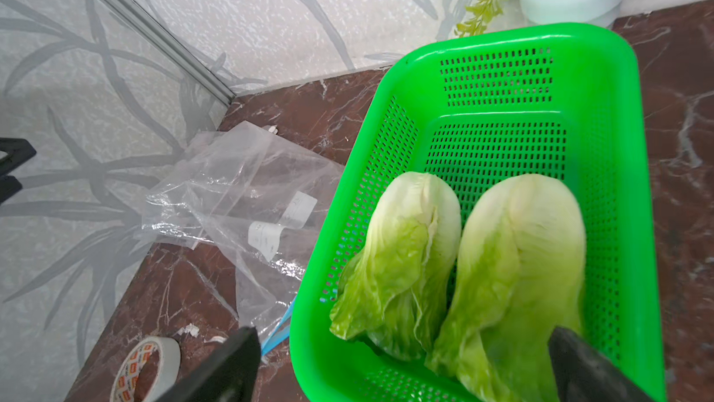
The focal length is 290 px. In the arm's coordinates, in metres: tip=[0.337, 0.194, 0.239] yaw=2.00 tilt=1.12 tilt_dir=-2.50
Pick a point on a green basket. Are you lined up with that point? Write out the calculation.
Green basket: pixel (513, 36)
Going straight down, the gripper lands at: (499, 376)
Error right in the image: about 0.083 m
Error up in the image: about 0.296 m
Image right, in the arm's axes = (cos(yaw), sin(yaw)) = (cos(2.00), sin(2.00)) = (-0.416, 0.909)
Image up, in the arm's axes = (-sin(yaw), cos(yaw)) = (-0.909, -0.416)
Move = error right * image right + error up * image up = 0.083 * (-0.416, 0.909) + 0.296 * (-0.909, -0.416) = (-0.304, -0.048) m
New position = tip + move = (0.337, 0.194) + (-0.304, -0.048) = (0.033, 0.146) m
Length of the move = sqrt((-0.304)^2 + (-0.048)^2) = 0.308 m
Lined up (within 0.02 m)? 0.308 >= 0.02, so no
